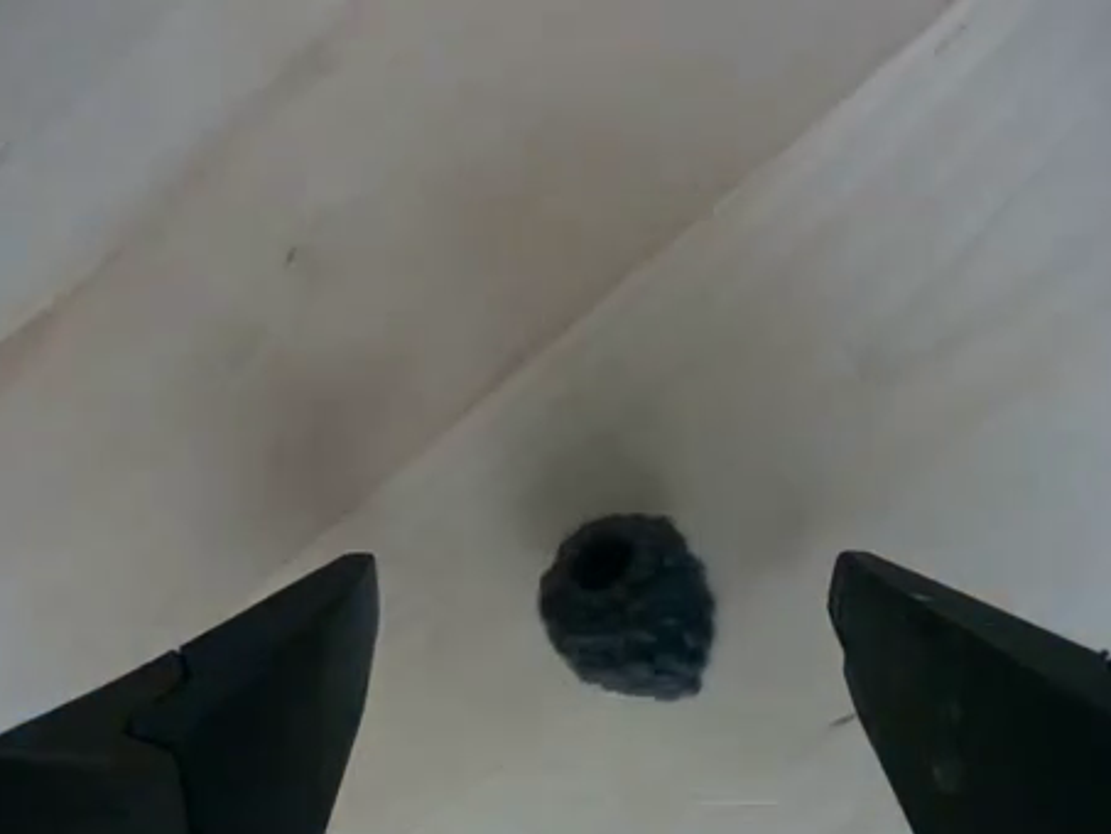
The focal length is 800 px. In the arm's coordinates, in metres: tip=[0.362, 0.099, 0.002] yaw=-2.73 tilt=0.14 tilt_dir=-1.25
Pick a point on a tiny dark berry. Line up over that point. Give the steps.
Tiny dark berry: at (626, 604)
Going straight down, the gripper lands at: (582, 588)
Error right in the image ≈ 0.004 m
Error up in the image ≈ 0.002 m
Image right, in the arm's axes = (cos(yaw), sin(yaw)) = (cos(-2.73), sin(-2.73)) = (-0.916, -0.400)
Image up, in the arm's axes = (-sin(yaw), cos(yaw)) = (0.400, -0.916)
Move = error right × image right + error up × image up = 0.004 × (-0.916, -0.400) + 0.002 × (0.400, -0.916) = (-0.003, -0.003) m
New position = tip + move = (0.362, 0.099) + (-0.003, -0.003) = (0.359, 0.096) m
Distance to move = √((-0.003)² + (-0.003)²) = 0.004 m
Already lined up (within 0.02 m)? 0.004 < 0.02, so yes
